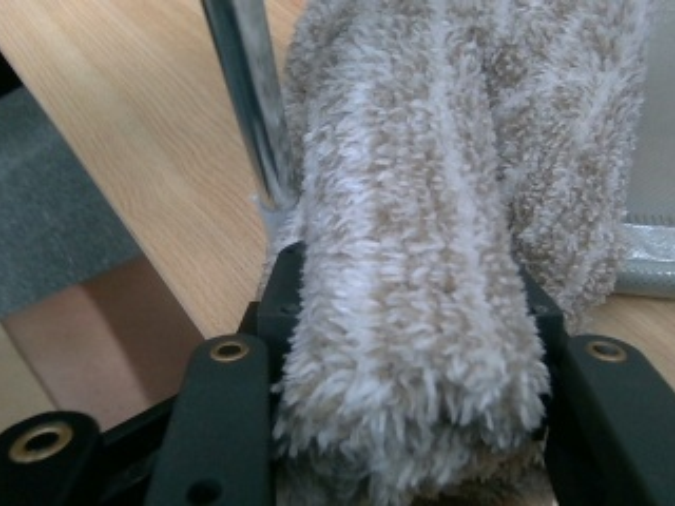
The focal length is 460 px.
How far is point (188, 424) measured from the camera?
57 millimetres

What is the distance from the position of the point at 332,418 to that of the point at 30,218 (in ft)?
4.132

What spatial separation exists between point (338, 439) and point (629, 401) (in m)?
0.040

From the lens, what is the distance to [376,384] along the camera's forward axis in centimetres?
6.4

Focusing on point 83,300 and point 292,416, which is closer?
point 292,416

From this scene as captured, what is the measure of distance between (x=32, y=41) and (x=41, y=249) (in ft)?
3.187

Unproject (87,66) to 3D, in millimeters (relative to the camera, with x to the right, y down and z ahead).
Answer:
(-110, -82, 204)

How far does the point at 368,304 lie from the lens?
2.78 inches

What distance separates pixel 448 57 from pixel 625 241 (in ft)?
0.196

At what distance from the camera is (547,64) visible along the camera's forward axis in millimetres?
111

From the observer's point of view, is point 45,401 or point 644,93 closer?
point 644,93

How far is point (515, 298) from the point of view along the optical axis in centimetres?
7.5

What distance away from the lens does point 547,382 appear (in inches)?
2.84

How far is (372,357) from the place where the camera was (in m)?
0.066

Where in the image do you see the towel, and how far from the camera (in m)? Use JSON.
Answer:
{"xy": [414, 277], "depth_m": 0.073}

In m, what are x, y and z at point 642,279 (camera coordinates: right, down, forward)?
(0.072, 0.006, 0.105)

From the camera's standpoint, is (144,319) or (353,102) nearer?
(353,102)

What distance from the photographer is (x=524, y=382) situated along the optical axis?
0.068 metres
